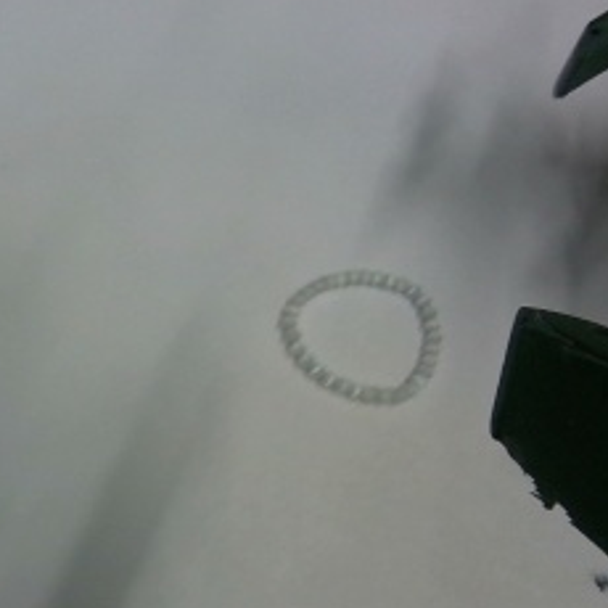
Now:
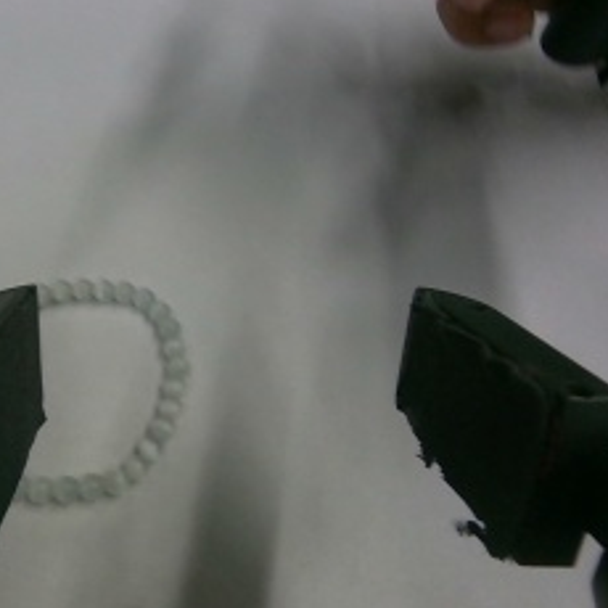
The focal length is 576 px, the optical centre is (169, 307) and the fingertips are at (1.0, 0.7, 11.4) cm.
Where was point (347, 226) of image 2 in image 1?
[542, 265]
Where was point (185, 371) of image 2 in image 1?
[439, 340]
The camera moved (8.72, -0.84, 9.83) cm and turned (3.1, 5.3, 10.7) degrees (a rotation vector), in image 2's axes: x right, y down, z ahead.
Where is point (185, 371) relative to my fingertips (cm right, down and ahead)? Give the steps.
In image 1: (439, 340)
Lens distortion: small
With the camera's turn undone = (439, 340) rotated by (-3.1, -5.3, -10.7) degrees = (382, 325)
Shift in x = 382 - 185 = 197 px
Pixels from centre = 382 - 169 = 213 px
Depth = (focal length * move right - pixels from centre * move ahead) / shift = (576 * 8.72 - 213 * 9.83) / 197 = (5022.72 - 2093.79) / 197 = 2928.93 / 197 = 14.9 cm
Right of the camera = (x - centre x) * depth / focal length = (185 - 169) * 14.9 / 576 = 0.4 cm
Down from the camera = (y - centre y) * depth / focal length = (371 - 307) * 14.9 / 576 = 1.7 cm
From the fingertips = (right, down, depth) - fingertips = (0.4, 1.7, 14.9) - (1.0, 0.7, 11.4) = (-0.6, 1.0, 3.5) cm
If I closed now, would that point be between the fingertips? no
